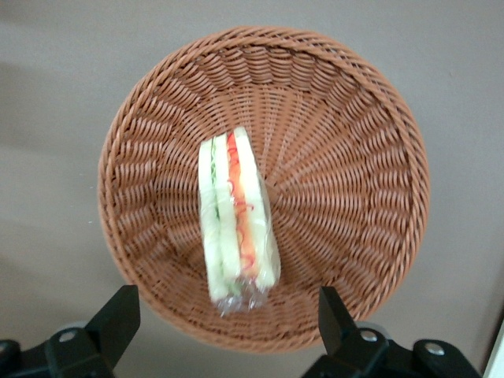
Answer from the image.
Could you work out the 3D offset from the gripper's fingertips to the sandwich? Three numbers please, in mm, along the camera axes: x forward, y right, z up. (61, 0, 29)
